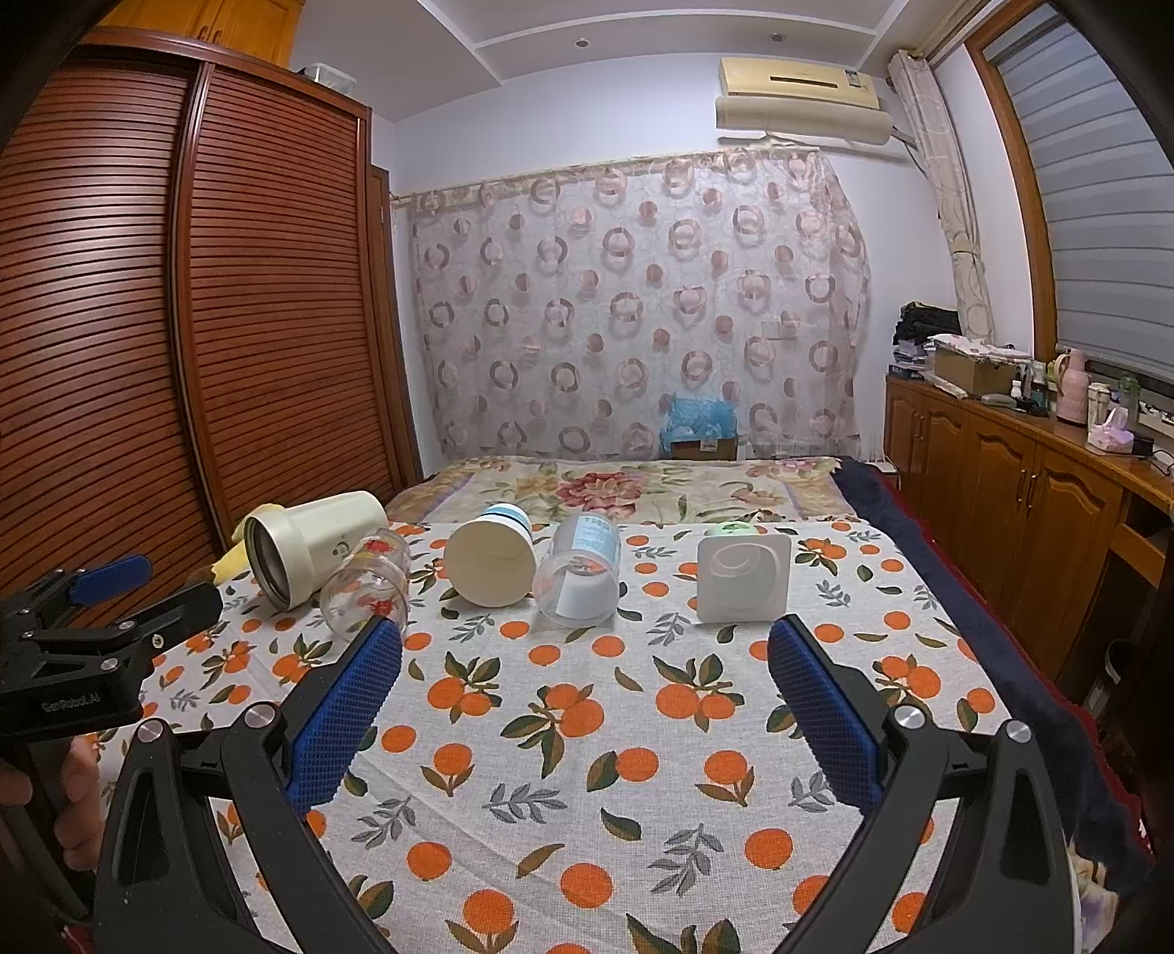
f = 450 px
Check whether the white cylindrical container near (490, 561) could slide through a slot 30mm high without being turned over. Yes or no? no
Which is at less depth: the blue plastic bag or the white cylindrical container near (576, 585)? the white cylindrical container
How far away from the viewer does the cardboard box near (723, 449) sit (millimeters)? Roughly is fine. ~1955mm
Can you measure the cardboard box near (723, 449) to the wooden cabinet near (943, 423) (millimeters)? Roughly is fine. ~999mm
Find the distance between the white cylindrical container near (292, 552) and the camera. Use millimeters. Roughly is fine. ~317mm
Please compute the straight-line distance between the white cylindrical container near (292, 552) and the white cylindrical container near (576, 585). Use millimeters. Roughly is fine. ~239mm
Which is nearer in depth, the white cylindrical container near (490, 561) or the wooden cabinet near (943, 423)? the white cylindrical container
